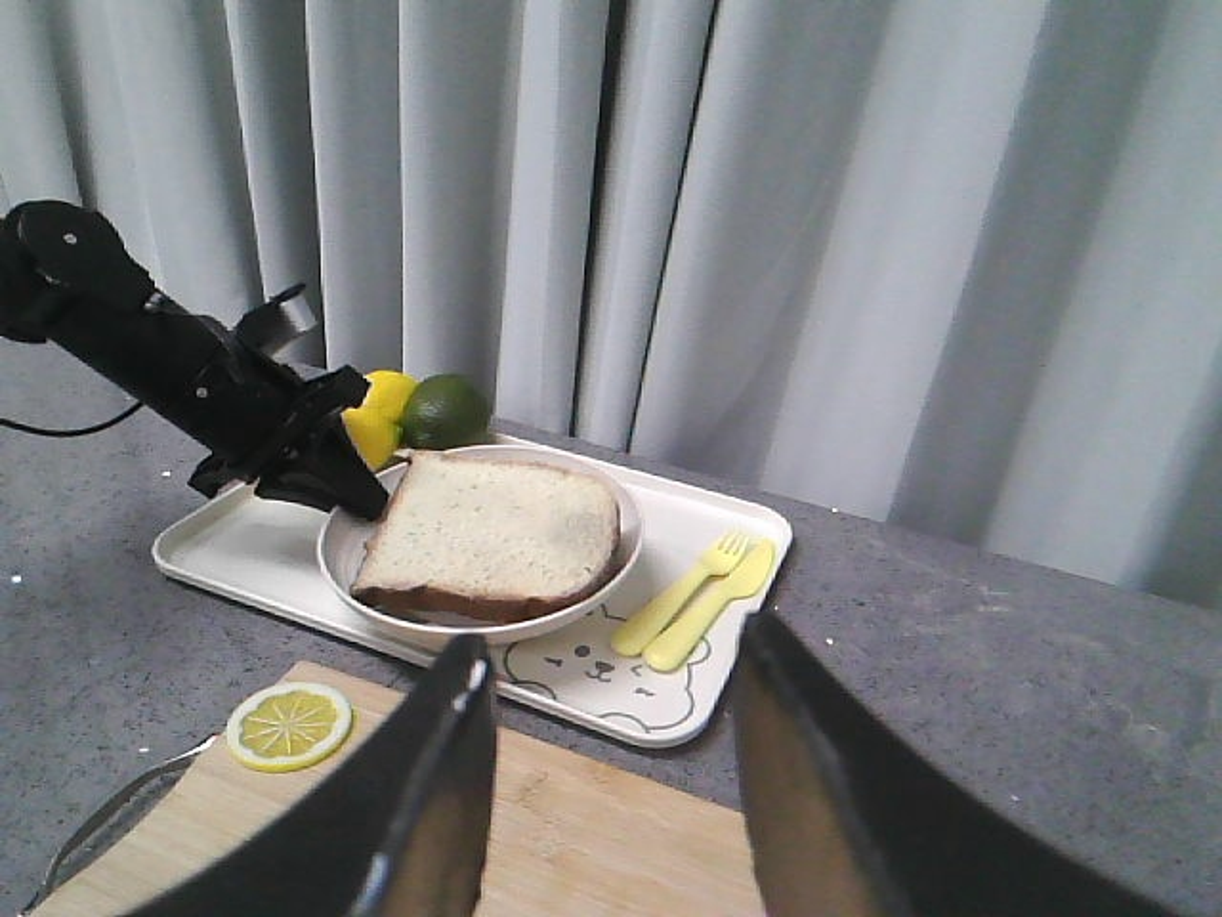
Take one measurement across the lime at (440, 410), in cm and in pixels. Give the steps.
Real size ~ 6.3 cm
Edges: (407, 410), (489, 410)
Size in the image = 489 - 407 = 82 px
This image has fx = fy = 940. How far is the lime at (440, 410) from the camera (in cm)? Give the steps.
Distance = focal length * real size / size in the image = 940 * 6.3 / 82 = 72.2 cm
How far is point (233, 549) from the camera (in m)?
0.619
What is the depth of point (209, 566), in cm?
60.0
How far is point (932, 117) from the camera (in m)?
0.632
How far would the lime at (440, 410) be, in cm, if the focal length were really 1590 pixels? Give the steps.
Distance = focal length * real size / size in the image = 1590 * 6.3 / 82 = 122.2 cm
